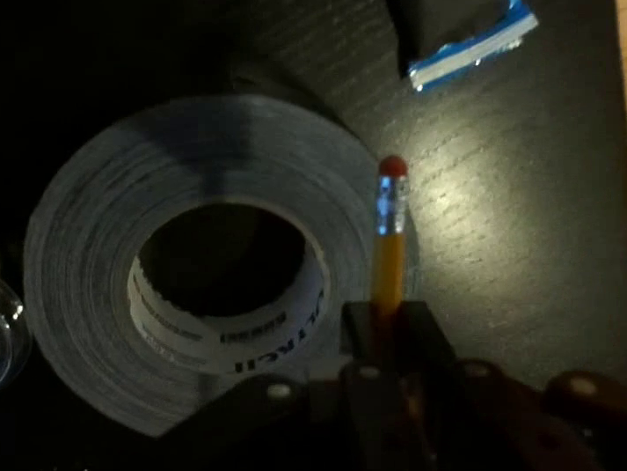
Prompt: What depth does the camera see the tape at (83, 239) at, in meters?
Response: Roughly 0.229 m from the viewpoint.

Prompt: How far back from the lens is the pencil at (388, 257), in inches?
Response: It's about 6.5 in away.

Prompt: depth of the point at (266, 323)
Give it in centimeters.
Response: The point at (266, 323) sits about 29.2 cm away.

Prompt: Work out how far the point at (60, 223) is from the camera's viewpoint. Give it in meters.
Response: 0.225 m or so.

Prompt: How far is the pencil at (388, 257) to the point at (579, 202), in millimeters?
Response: Estimated: 186 mm.

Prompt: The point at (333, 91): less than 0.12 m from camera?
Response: No

